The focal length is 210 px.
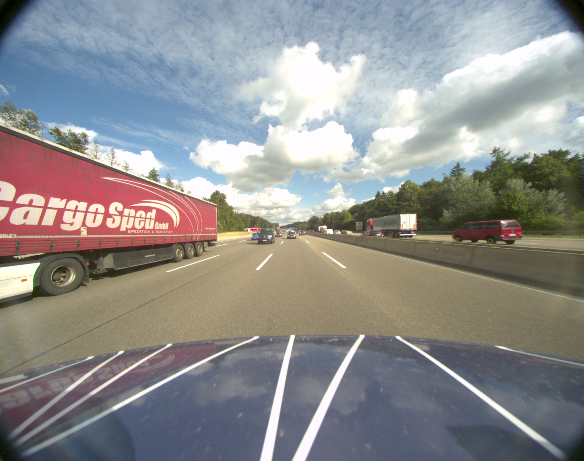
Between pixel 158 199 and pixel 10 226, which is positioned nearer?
pixel 10 226

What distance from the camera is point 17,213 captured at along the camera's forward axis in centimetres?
463

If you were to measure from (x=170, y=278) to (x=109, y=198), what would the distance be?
11.2ft

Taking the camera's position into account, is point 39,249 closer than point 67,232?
Yes

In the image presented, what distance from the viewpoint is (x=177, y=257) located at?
442 inches

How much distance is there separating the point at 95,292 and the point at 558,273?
12512mm

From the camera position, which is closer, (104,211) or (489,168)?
(104,211)

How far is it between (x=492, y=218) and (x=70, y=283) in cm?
5084

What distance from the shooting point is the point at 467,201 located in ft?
127

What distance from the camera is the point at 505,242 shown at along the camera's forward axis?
15.4 m

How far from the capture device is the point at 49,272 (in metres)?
5.18

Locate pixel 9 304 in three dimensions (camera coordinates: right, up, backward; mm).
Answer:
(-6203, -1577, -4483)

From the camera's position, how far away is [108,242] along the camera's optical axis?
22.7 feet

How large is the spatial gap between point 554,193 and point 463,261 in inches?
1565

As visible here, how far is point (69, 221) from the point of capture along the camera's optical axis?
225 inches

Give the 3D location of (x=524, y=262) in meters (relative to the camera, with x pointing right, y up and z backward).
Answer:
(6.53, -0.85, -5.79)

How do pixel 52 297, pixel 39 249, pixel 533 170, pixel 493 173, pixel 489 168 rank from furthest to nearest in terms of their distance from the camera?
1. pixel 489 168
2. pixel 493 173
3. pixel 533 170
4. pixel 52 297
5. pixel 39 249

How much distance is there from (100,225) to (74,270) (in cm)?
152

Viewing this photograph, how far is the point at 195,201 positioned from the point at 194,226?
1703 millimetres

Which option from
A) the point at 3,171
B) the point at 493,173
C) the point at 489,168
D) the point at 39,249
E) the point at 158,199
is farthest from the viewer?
the point at 489,168

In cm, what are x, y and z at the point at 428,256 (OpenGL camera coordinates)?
(647, -112, -980)

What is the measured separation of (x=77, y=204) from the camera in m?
5.97

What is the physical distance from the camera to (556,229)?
88.2 feet
